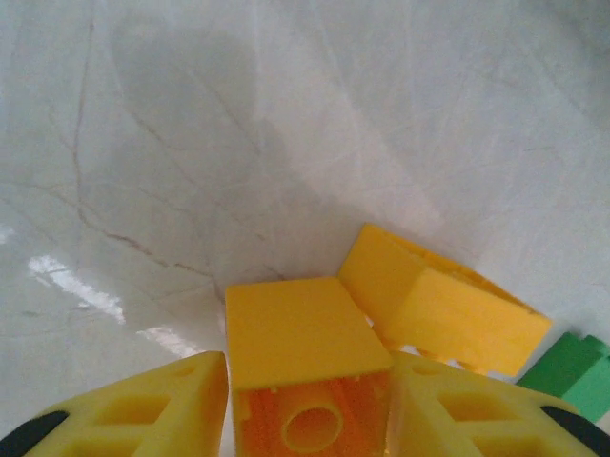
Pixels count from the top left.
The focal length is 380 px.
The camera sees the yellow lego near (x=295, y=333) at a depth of eighty-three millimetres.
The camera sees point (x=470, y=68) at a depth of one hundred two millimetres.
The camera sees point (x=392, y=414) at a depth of seventy-nine millimetres.
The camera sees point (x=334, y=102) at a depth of ninety-six millimetres.
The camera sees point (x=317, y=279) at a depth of one hundred six millimetres.
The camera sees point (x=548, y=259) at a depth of one hundred thirty-five millimetres.
